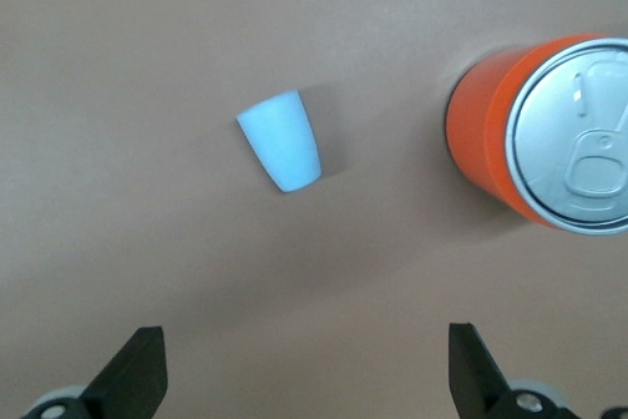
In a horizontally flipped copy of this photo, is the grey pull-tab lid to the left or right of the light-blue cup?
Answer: left
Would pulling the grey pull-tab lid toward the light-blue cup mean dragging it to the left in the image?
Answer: yes
